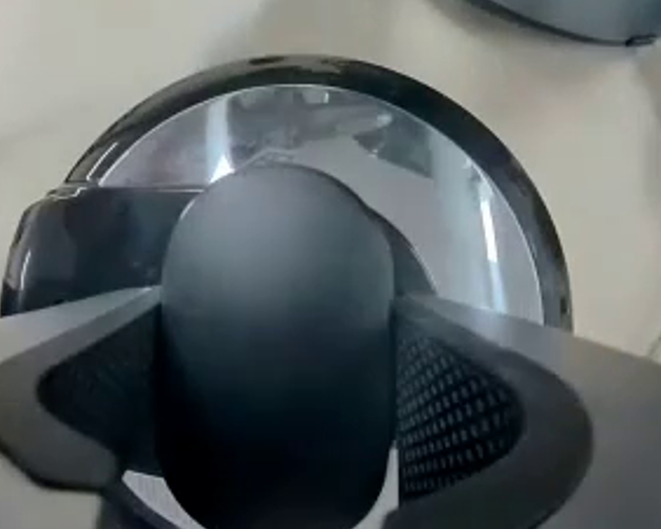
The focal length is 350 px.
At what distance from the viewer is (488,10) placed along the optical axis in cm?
17.9

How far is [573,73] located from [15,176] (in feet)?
1.287

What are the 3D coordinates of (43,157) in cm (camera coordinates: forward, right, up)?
(19.4, -20.2, 6.0)

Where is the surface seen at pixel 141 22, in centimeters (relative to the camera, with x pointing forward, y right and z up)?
(18.8, -13.6, 16.6)

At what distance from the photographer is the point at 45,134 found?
0.194 metres

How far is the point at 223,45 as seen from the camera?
7.36 inches

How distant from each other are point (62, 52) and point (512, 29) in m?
0.333

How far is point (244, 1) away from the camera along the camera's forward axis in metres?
0.185

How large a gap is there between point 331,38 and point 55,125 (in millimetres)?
207

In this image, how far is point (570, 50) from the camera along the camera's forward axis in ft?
0.591

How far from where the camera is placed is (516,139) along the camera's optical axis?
0.607 feet

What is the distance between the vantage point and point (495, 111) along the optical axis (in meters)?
0.184

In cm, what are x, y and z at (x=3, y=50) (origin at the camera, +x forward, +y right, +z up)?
(19.4, -29.4, 16.5)

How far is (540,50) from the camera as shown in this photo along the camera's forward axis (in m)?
0.181

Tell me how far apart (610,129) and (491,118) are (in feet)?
0.271

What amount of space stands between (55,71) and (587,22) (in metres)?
0.359

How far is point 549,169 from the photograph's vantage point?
0.609ft
